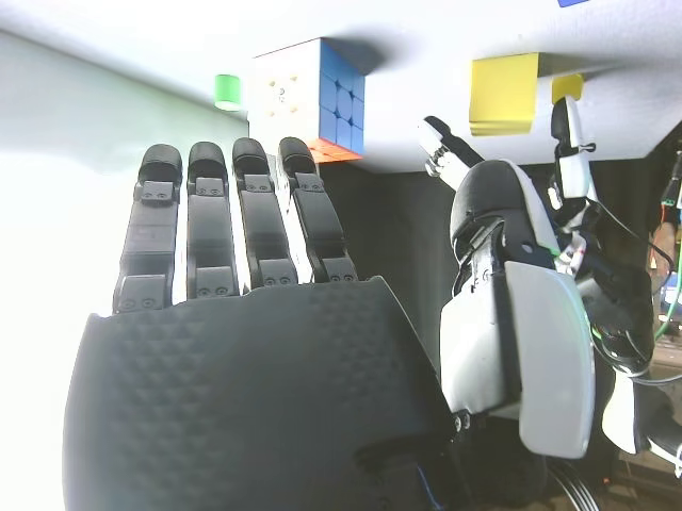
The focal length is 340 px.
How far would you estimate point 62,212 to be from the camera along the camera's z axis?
372 millimetres

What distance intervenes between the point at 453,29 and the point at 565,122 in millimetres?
192

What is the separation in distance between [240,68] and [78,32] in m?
0.168

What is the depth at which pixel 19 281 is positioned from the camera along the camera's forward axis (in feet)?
1.131

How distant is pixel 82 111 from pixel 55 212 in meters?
0.125

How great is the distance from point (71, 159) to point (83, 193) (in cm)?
4.0

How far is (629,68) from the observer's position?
1.236ft

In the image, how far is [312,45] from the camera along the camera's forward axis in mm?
340

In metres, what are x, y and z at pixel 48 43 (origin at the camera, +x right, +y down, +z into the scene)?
(-0.320, -0.252, 0.342)

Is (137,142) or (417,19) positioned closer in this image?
(417,19)

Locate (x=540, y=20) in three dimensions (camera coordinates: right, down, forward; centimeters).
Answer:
(18.4, -23.6, 29.8)

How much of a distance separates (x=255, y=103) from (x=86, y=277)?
28.8cm

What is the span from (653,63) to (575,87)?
8.3cm

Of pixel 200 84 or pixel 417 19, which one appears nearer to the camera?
pixel 417 19

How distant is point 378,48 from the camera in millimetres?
358

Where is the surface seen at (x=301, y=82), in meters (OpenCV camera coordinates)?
(-0.043, -0.201, 0.350)

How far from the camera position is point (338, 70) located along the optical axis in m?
0.365

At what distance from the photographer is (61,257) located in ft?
1.227

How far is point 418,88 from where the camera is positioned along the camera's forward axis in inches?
18.11

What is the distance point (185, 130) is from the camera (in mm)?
498
